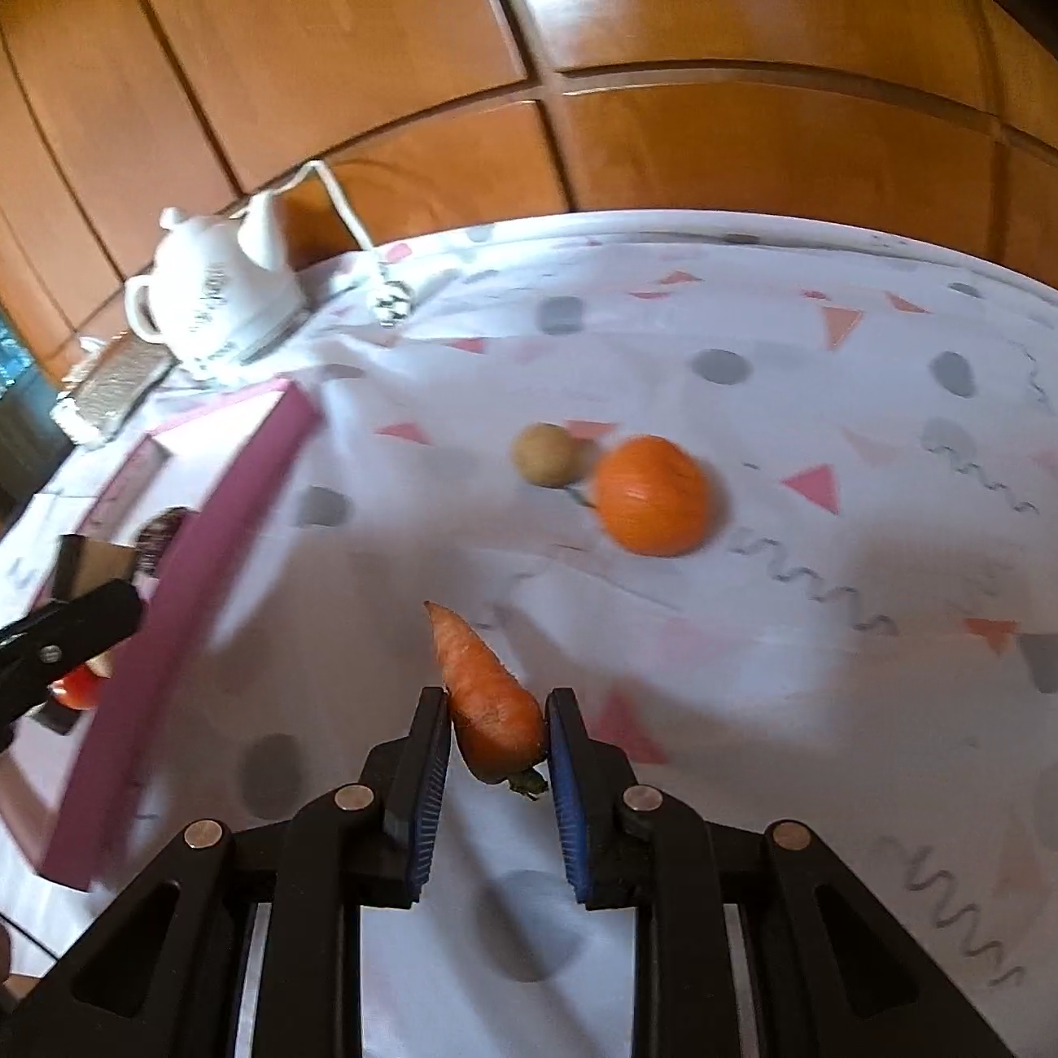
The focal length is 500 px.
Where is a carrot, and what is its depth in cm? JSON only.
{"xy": [496, 714], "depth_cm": 10.6}
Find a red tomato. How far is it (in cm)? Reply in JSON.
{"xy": [80, 688], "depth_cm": 17.9}
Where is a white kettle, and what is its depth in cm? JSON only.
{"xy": [220, 295], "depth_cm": 35.5}
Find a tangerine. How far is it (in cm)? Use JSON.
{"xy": [649, 497], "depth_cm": 14.7}
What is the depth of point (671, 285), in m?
0.27
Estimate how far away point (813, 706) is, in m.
0.12
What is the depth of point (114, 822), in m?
0.15
